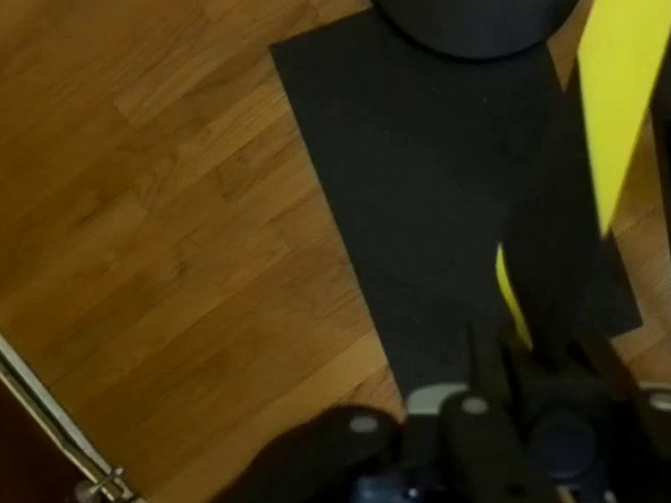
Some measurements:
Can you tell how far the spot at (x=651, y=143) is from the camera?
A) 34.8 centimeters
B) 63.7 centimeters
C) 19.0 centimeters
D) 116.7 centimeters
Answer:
D
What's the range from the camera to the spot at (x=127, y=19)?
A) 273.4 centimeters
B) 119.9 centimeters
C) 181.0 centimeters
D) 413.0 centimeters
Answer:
B
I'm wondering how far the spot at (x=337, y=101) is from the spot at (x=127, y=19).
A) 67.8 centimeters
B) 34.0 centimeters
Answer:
B
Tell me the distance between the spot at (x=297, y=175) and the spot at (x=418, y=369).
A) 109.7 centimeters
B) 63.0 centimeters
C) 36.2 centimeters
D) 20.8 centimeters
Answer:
C
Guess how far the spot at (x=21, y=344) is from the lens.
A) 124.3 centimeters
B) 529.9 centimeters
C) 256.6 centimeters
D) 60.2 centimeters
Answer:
A
